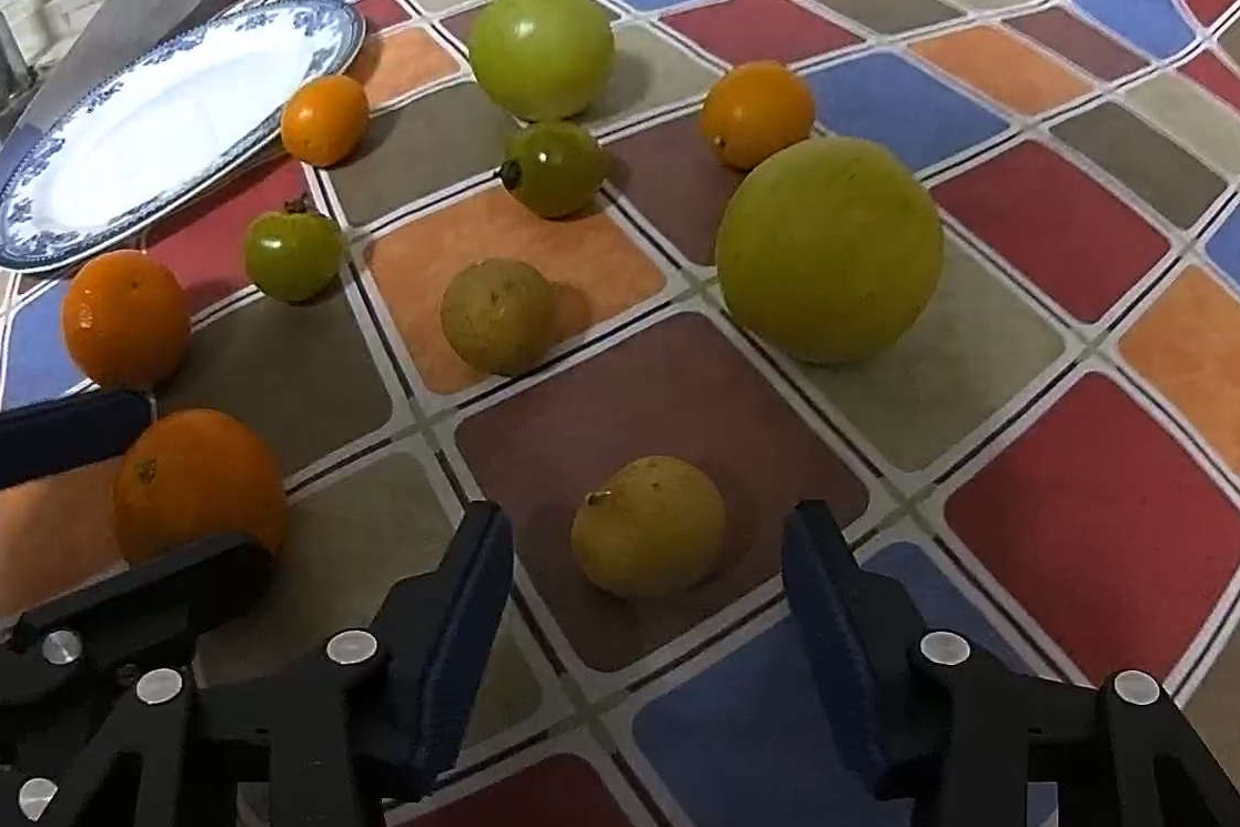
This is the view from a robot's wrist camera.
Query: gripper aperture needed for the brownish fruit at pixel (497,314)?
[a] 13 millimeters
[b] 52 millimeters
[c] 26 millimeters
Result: [c] 26 millimeters
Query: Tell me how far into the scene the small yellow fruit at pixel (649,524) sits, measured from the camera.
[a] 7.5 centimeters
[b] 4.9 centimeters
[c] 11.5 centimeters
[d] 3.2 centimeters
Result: [c] 11.5 centimeters
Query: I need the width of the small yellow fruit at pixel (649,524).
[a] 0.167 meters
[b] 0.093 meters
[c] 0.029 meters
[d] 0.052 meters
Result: [c] 0.029 meters
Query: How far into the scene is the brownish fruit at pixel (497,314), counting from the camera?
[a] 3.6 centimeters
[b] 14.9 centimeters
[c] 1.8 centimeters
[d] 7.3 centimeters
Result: [b] 14.9 centimeters
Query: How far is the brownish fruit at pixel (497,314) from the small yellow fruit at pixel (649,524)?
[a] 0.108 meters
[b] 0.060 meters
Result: [b] 0.060 meters
